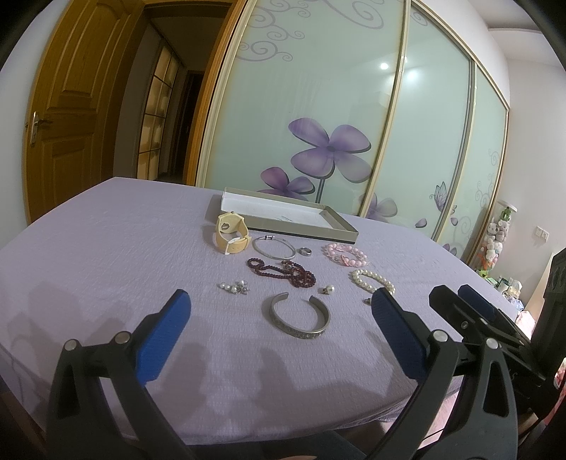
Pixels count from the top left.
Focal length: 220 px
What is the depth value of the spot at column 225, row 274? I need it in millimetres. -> 264mm.
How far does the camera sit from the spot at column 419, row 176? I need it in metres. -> 1.129m.
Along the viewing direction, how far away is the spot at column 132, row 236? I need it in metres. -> 0.275m.
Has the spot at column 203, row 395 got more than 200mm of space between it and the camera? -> Nope.
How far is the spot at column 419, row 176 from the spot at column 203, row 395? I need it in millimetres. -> 1433mm.
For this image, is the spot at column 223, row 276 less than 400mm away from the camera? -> Yep.
